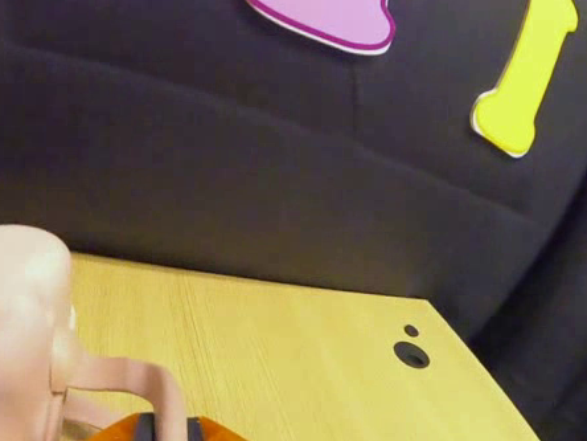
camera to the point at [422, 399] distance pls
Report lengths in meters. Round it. 0.46 meters
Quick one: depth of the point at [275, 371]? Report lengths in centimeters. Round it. 42 centimeters
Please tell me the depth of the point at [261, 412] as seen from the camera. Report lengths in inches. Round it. 14 inches
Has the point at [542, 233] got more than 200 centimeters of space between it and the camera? nope
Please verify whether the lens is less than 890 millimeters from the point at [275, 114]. yep
